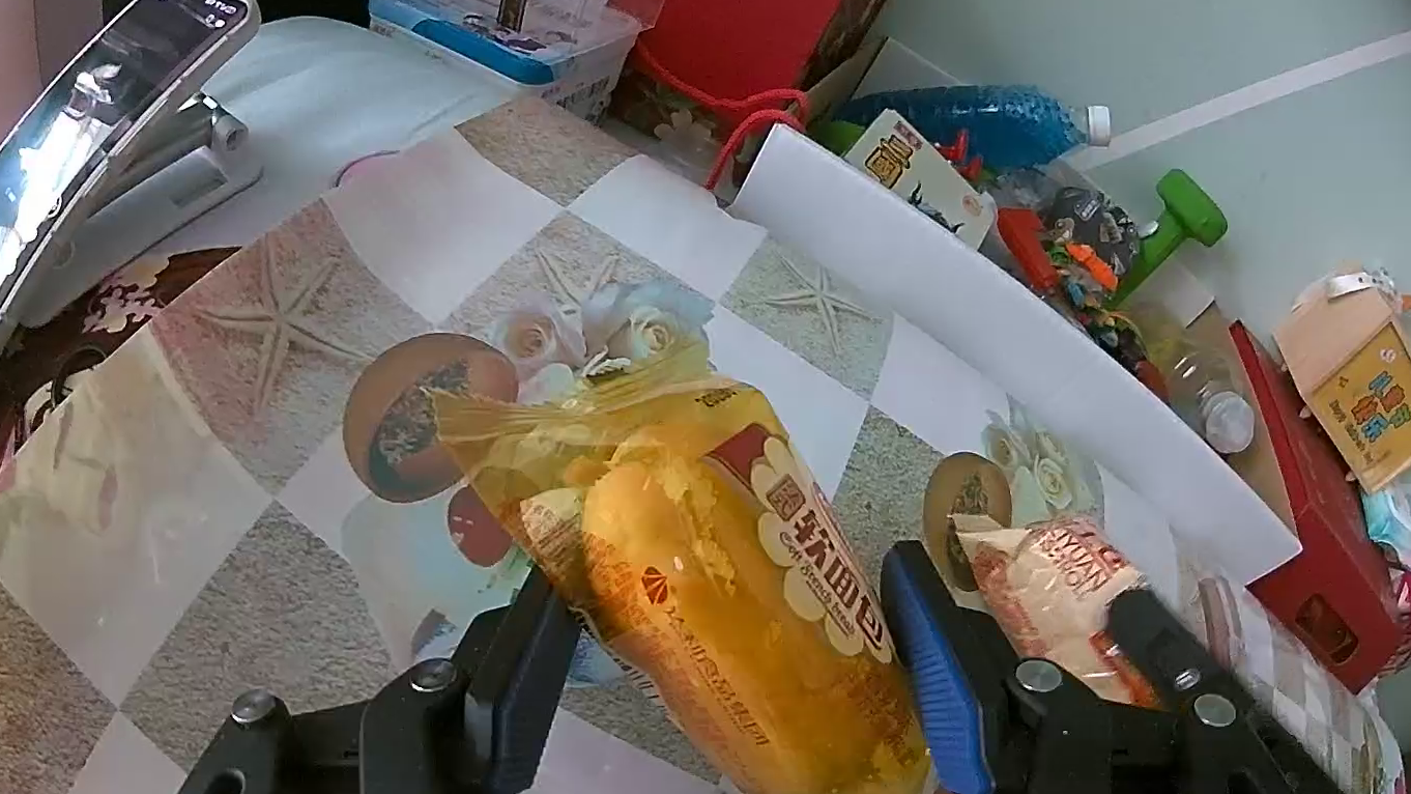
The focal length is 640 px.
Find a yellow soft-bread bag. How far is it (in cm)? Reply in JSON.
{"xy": [733, 601], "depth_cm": 8.9}
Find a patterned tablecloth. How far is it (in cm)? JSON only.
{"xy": [212, 505], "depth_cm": 11.1}
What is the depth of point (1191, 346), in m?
0.43
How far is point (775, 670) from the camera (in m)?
0.09
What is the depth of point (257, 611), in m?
0.11
